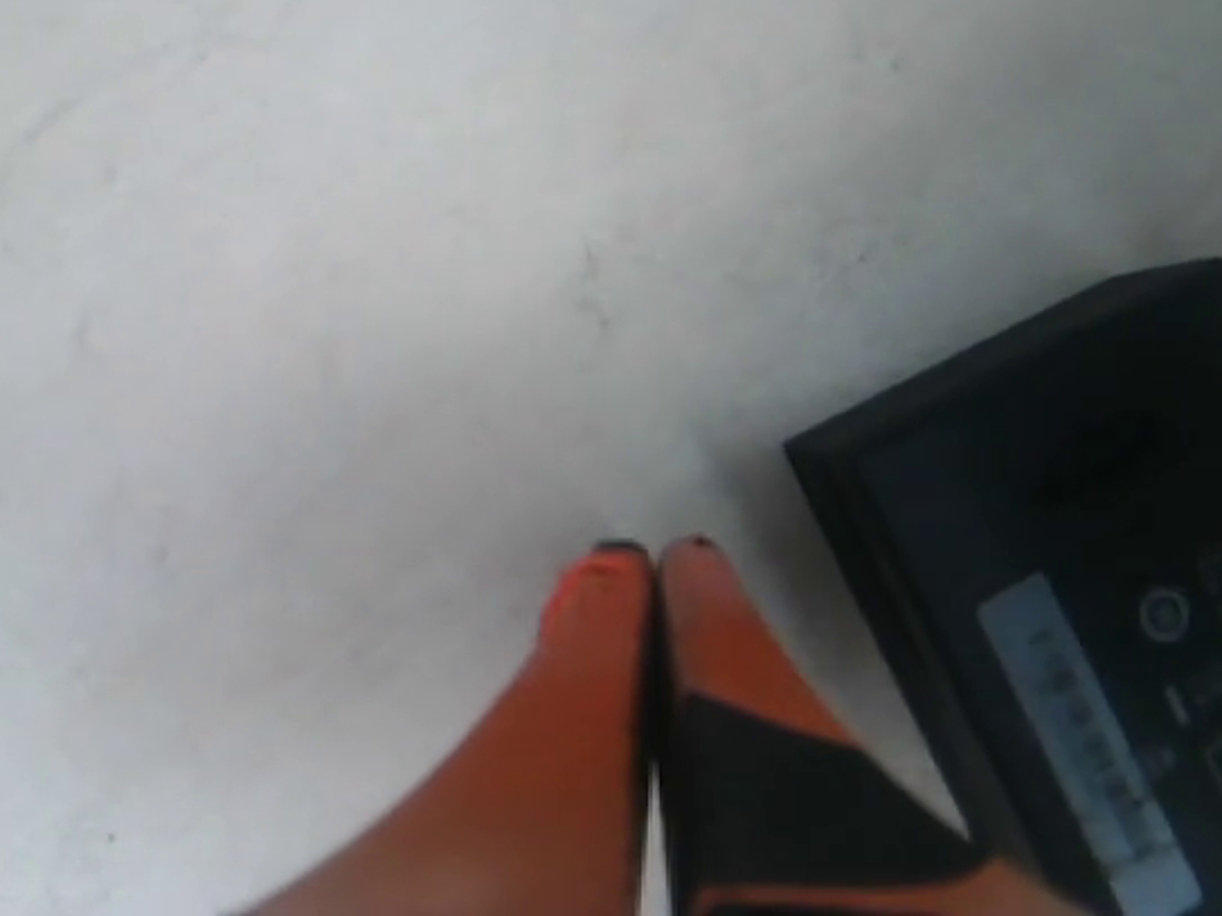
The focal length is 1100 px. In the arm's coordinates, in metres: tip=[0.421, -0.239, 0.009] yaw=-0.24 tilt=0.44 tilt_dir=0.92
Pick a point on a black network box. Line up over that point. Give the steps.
Black network box: pixel (1090, 532)
Where the gripper would land: (627, 582)
Gap right in the picture ~ 0.049 m
Gap up in the picture ~ 0.009 m
Picture right, in the arm's axes = (cos(yaw), sin(yaw)) = (cos(-0.24), sin(-0.24)) = (0.971, -0.238)
Picture up, in the arm's axes = (-sin(yaw), cos(yaw)) = (0.238, 0.971)
Move = gap right * picture right + gap up * picture up = 0.049 * (0.971, -0.238) + 0.009 * (0.238, 0.971) = (0.050, -0.003) m
New position = tip + move = (0.421, -0.239) + (0.050, -0.003) = (0.471, -0.242) m
Distance to move = sqrt(0.050**2 + (-0.003)**2) = 0.050 m
Lined up before the move (within 0.02 m)? 0.050 >= 0.02, so no
